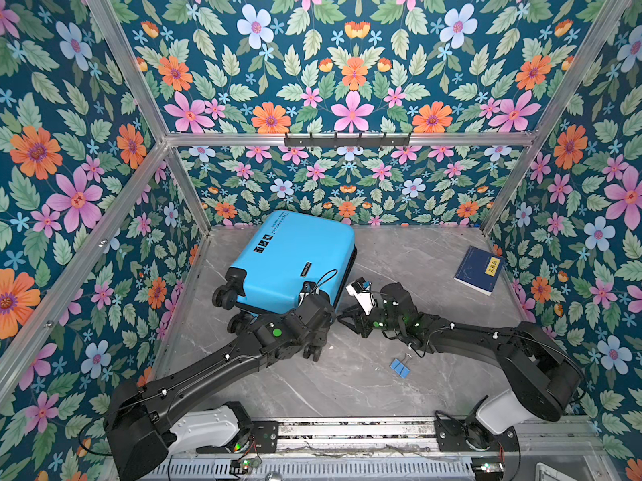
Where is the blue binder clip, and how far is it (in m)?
(401, 367), 0.847 m
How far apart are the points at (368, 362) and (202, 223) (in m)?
0.853
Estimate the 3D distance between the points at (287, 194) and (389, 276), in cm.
49.9
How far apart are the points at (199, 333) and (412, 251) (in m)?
0.809
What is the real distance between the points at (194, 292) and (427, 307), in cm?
82.1
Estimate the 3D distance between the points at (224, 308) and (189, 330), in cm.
24.9
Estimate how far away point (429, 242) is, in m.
1.174
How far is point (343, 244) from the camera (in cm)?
91.0
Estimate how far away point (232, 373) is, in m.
0.470
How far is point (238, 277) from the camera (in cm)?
80.3
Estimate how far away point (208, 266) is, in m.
1.101
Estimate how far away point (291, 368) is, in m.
0.868
